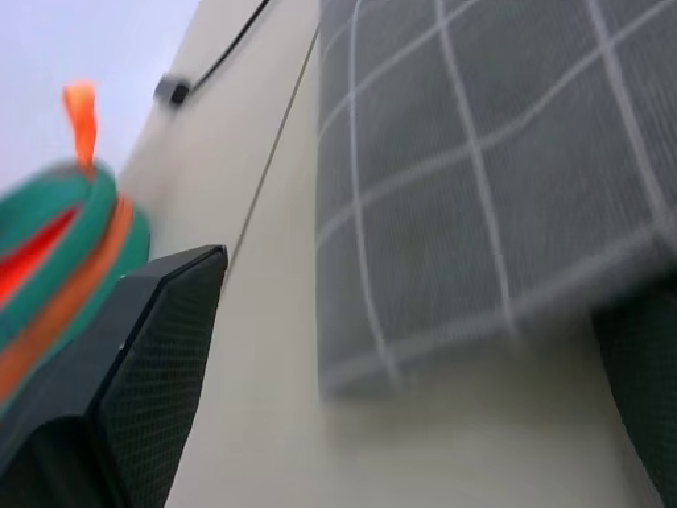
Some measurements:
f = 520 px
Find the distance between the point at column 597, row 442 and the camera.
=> 3.3 in.
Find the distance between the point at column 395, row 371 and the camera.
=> 4.0 in.
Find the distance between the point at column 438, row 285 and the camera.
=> 3.8 in.
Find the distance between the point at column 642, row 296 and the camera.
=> 2.8 in.
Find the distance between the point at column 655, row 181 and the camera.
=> 2.6 in.
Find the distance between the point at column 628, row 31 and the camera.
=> 3.0 in.
